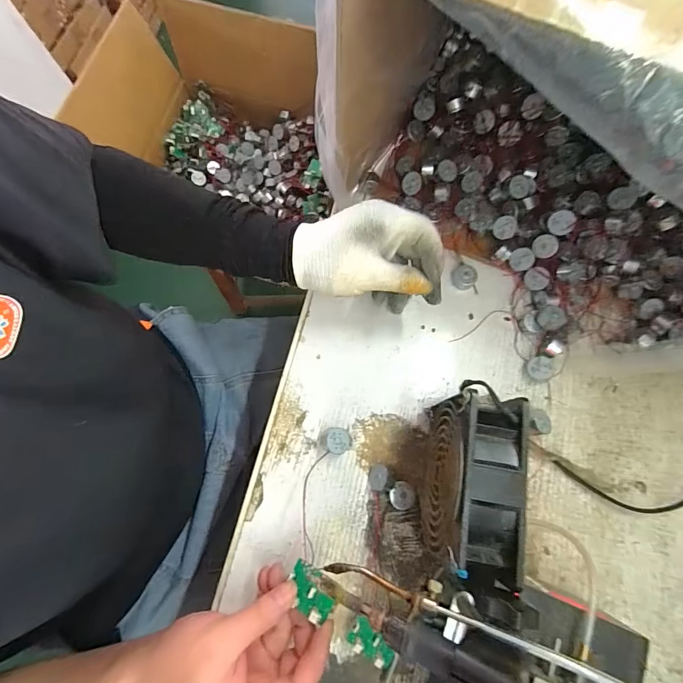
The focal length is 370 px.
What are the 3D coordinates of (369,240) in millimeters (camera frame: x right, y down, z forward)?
(23, -81, 298)

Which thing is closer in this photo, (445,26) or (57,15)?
(445,26)

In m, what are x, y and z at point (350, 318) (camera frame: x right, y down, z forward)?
(0.010, -0.025, 0.393)

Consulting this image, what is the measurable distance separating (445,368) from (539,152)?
0.262 metres

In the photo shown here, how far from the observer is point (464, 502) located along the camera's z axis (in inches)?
9.39

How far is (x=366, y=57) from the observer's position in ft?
0.862

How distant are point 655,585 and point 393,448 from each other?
258mm

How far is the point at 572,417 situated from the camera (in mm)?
371

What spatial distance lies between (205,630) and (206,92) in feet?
2.625

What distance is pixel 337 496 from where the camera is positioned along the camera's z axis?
347mm

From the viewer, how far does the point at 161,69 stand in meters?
0.662

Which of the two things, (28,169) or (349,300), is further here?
(349,300)

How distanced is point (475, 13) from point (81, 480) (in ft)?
1.369

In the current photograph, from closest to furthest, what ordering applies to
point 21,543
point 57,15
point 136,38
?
point 21,543
point 136,38
point 57,15

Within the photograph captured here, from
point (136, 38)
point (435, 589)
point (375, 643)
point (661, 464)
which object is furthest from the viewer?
point (136, 38)

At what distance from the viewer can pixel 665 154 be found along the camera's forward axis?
0.650 ft

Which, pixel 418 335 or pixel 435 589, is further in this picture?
pixel 418 335

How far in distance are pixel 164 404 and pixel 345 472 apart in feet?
0.733

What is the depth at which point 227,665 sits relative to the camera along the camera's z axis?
9.90 inches

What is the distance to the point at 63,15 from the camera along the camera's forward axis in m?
1.004

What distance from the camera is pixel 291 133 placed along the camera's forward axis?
0.642 meters

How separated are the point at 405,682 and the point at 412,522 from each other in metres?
0.121

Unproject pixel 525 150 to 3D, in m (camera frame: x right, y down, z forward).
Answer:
(0.204, -0.211, 0.412)
